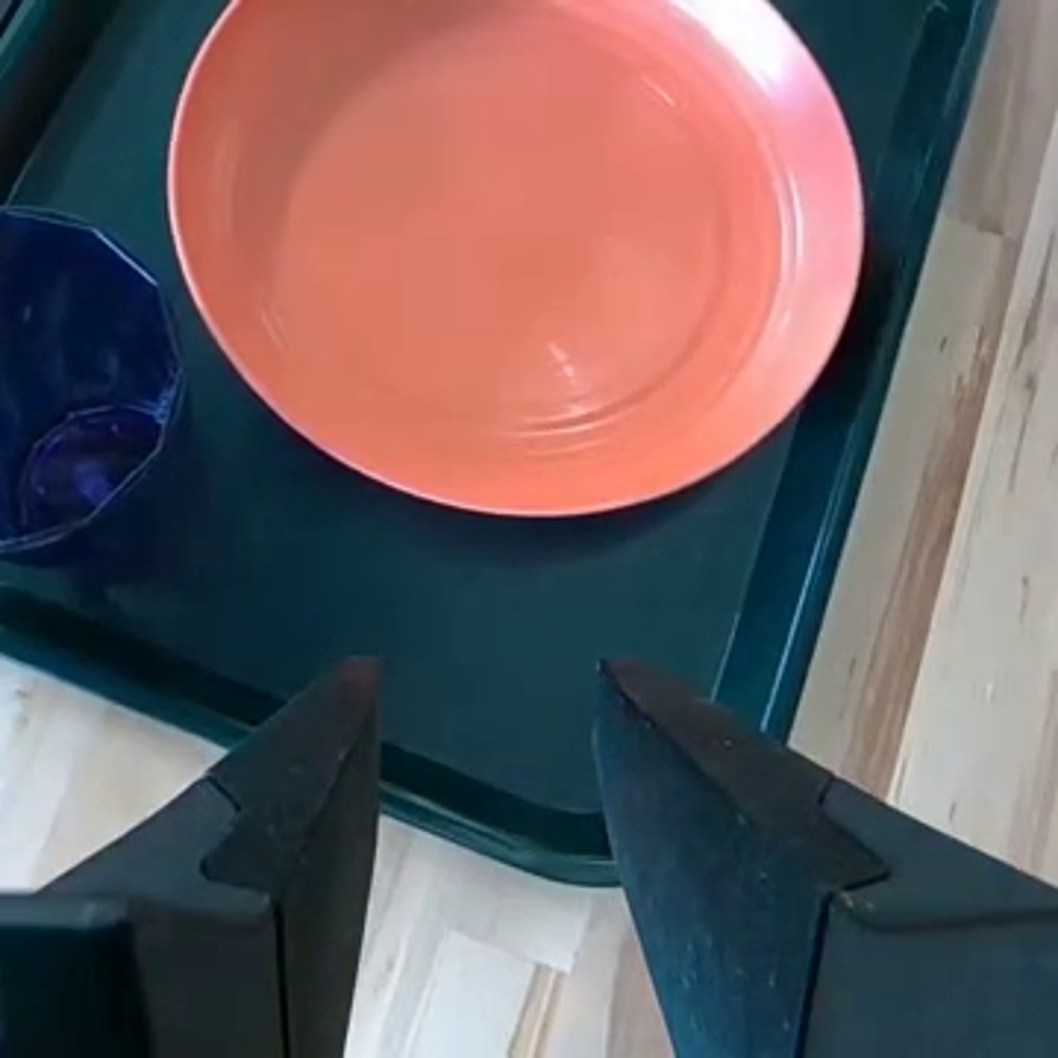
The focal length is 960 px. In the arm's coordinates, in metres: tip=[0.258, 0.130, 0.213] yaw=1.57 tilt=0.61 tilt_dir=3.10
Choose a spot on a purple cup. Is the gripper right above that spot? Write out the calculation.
Purple cup: pixel (1, 383)
Spot straight below the gripper: (427, 763)
Error right in the image ≈ -0.132 m
Error up in the image ≈ 0.111 m
Image right, in the arm's axes = (cos(yaw), sin(yaw)) = (cos(1.57), sin(1.57)) = (0.001, 1.000)
Image up, in the arm's axes = (-sin(yaw), cos(yaw)) = (-1.000, 0.001)
Move = error right * image right + error up * image up = -0.132 * (0.001, 1.000) + 0.111 * (-1.000, 0.001) = (-0.111, -0.132) m
Goal = tip + move = (0.258, 0.130) + (-0.111, -0.132) = (0.147, -0.002) m
Length of the move = sqrt((-0.111)^2 + (-0.132)^2) = 0.172 m
Lined up (within 0.02 m)? 0.172 >= 0.02, so no
